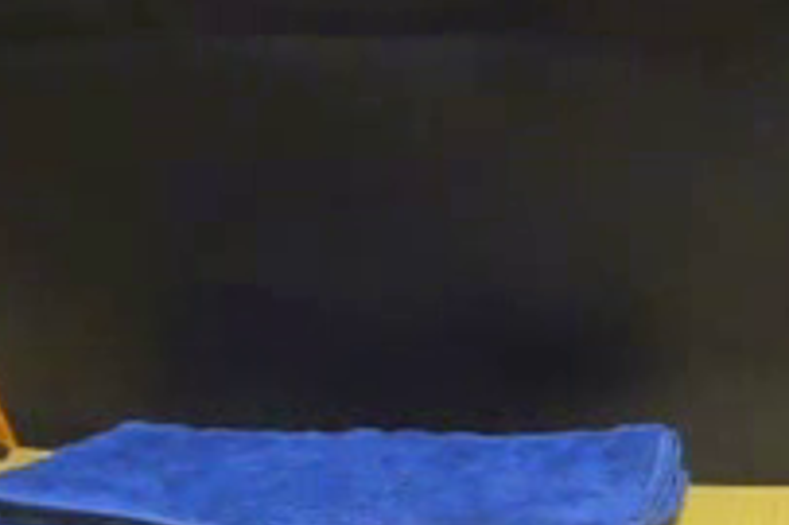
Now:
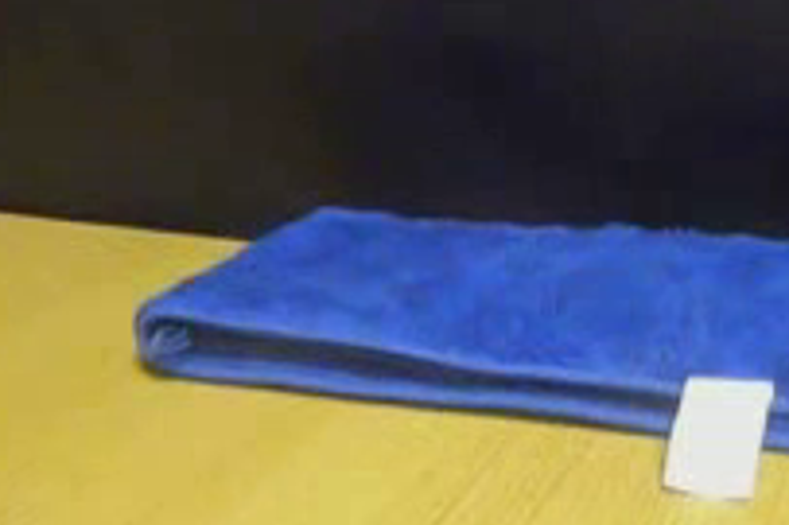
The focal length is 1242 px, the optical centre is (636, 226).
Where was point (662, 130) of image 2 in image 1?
[386, 343]
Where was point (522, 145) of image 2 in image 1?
[277, 361]
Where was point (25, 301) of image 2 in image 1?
out of view
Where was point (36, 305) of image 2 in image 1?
out of view
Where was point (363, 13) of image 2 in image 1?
[142, 255]
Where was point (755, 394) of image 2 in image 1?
out of view
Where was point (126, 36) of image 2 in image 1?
out of view
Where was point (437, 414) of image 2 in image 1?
out of view
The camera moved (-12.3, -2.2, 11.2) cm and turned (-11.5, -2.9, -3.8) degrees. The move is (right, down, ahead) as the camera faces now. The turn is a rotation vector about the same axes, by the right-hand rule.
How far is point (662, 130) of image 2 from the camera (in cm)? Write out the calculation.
In image 1: (386, 343)
Lens distortion: too large to triangulate
Depth ≈ 60.9 cm
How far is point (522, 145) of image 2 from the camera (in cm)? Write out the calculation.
In image 1: (277, 361)
Lens distortion: too large to triangulate
Depth ≈ 62.5 cm
